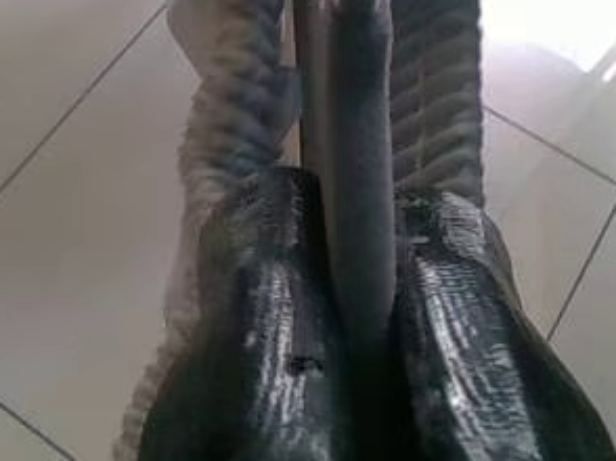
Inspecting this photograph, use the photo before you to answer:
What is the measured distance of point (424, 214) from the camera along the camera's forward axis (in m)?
0.077

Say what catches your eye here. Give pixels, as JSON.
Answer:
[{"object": "hanger", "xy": [359, 122]}]

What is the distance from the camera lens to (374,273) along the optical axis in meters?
0.071

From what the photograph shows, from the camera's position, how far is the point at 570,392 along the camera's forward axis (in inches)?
2.56

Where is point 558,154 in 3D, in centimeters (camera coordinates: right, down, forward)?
(29.5, -9.2, 102.2)

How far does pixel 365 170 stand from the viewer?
0.235 feet

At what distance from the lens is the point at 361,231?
0.233 feet

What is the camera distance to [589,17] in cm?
109.2

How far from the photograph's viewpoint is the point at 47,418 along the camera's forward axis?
871 millimetres

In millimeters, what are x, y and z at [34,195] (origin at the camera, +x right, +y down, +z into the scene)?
(-304, -39, 941)

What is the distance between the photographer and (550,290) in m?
0.963
